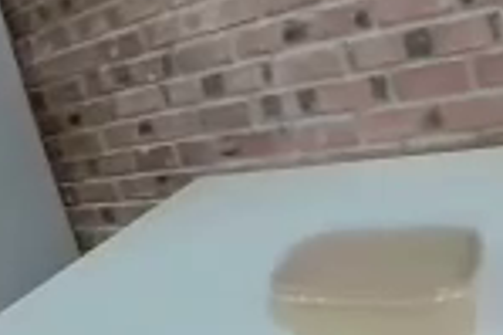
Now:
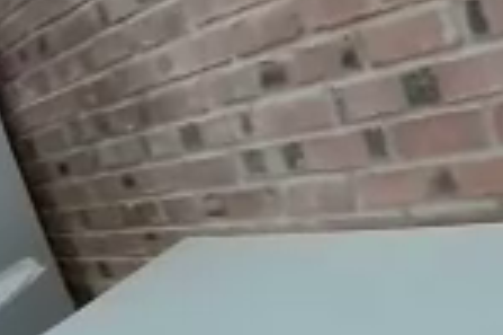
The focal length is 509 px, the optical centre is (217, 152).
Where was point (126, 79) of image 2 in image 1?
[153, 34]
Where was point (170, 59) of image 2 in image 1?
[199, 16]
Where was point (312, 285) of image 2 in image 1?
[336, 195]
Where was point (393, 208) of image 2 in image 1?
[391, 141]
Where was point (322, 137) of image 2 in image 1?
[333, 83]
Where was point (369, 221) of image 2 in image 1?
[369, 154]
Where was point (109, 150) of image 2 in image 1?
[128, 99]
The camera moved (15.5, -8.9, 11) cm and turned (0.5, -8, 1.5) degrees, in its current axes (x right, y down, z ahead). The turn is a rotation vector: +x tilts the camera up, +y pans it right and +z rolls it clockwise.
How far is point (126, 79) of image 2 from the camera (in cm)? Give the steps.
Match in image 1: (153, 34)
Lens distortion: small
With the camera's turn undone = (153, 34) rotated by (-0.5, 8, -1.5) degrees = (221, 40)
Shift in x = 221 - 126 = 95 px
Pixels from centre = 221 - 217 = 4 px
Depth = (focal length * move right - pixels from centre * move ahead) / shift = (509 * 15.5 - 4 * 11) / 95 = (7889.5 - 44) / 95 = 7845.5 / 95 = 82.6 cm
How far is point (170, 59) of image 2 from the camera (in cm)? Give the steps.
Match in image 1: (199, 16)
Lens distortion: small
With the camera's turn undone = (199, 16) rotated by (-0.5, 8, -1.5) degrees = (267, 20)
Shift in x = 267 - 170 = 97 px
Pixels from centre = 267 - 217 = 50 px
Depth = (focal length * move right - pixels from centre * move ahead) / shift = (509 * 15.5 - 50 * 11) / 97 = (7889.5 - 550) / 97 = 7339.5 / 97 = 75.7 cm
